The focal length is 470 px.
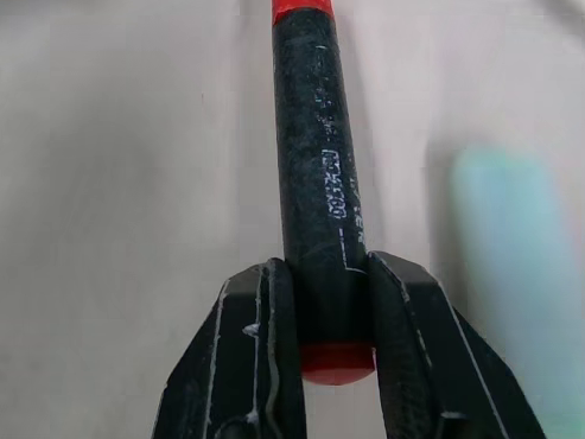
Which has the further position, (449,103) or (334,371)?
(449,103)

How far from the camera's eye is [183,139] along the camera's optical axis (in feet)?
0.444

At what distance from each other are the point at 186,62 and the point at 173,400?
117mm

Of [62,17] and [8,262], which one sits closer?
[8,262]

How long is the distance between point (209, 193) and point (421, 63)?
0.269 ft

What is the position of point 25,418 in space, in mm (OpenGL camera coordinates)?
(-59, -44, -99)

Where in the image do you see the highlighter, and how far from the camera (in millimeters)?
(527, 309), 113 millimeters

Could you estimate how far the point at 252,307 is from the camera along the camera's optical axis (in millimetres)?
73

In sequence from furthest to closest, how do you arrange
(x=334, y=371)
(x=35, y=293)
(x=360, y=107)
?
1. (x=360, y=107)
2. (x=35, y=293)
3. (x=334, y=371)

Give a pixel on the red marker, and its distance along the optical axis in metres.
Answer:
(316, 153), 0.101 metres

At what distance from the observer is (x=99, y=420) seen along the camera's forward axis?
10.0 centimetres

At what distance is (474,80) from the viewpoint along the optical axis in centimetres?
15.2

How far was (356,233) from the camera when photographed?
0.312 ft

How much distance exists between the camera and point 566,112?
0.488 feet

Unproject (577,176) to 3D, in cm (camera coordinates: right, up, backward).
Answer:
(8.0, 1.2, -13.4)

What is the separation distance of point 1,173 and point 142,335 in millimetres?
64

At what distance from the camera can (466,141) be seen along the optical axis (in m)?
0.139

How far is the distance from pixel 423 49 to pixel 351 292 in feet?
0.337

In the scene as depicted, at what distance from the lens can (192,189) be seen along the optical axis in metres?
0.128
